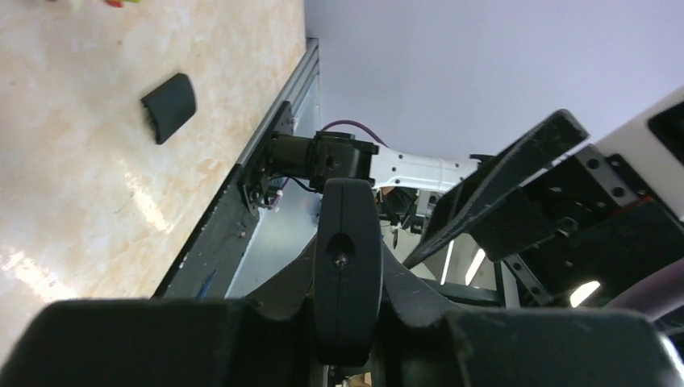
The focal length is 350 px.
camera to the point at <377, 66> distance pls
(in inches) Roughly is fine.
Roughly 28 inches
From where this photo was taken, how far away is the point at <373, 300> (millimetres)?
Roughly 66 millimetres
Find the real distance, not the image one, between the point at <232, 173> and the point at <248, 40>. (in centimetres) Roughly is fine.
Roughly 16 centimetres
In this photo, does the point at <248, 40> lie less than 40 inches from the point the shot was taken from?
Yes
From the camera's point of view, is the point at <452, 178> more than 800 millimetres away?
No
